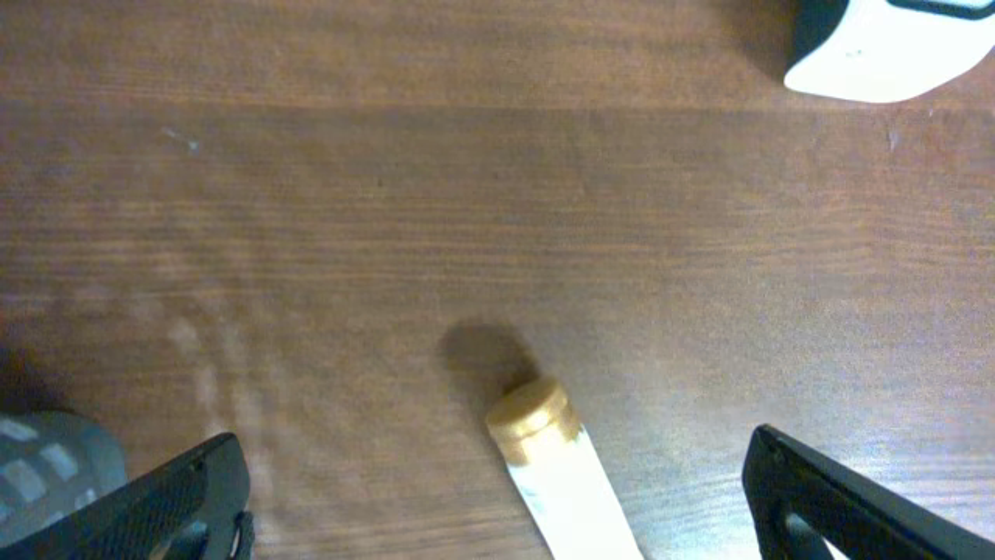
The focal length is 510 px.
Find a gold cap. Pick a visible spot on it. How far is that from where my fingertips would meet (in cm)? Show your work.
Where the fingertips would meet: pixel (494, 460), depth: about 9.5 cm
Gold cap: pixel (534, 420), depth: about 26.2 cm
Ahead = object depth - fingertip depth = 26.2 - 9.5 = 16.7 cm
Right of the fingertips: about 1.9 cm
Down from the fingertips: about 3.8 cm
Straight-line distance = sqrt(ahead^2 + right^2 + down^2) = sqrt(16.7^2 + 1.9^2 + 3.8^2) = 17.2 cm
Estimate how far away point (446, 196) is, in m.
0.298
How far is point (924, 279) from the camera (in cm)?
34.1
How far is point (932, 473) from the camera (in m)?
0.349
